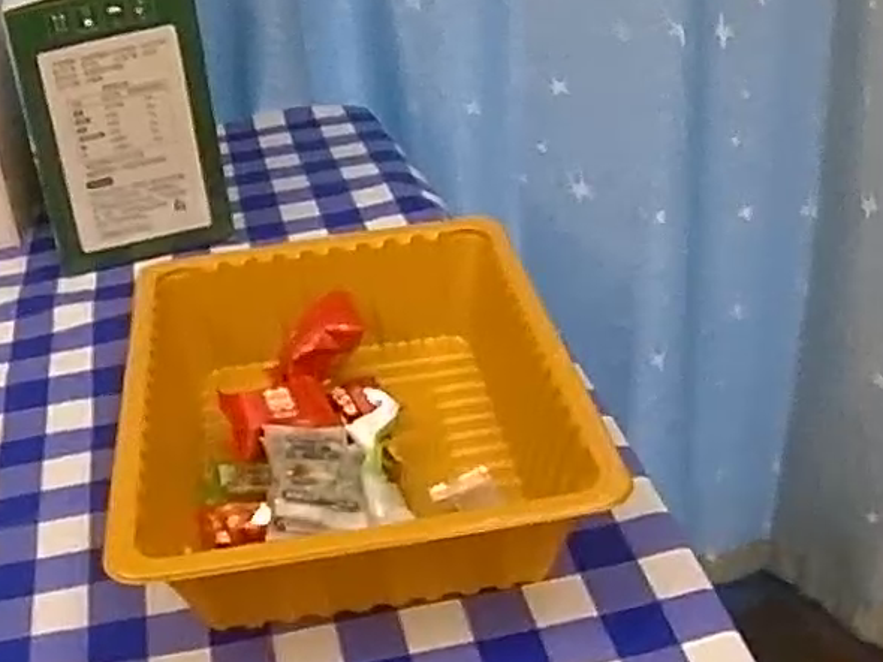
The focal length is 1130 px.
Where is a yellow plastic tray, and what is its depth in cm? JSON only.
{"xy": [460, 333], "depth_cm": 65.5}
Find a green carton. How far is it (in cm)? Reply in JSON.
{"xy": [102, 15], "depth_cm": 67.3}
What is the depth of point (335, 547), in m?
0.437
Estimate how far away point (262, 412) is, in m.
0.571
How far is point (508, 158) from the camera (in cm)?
106.3
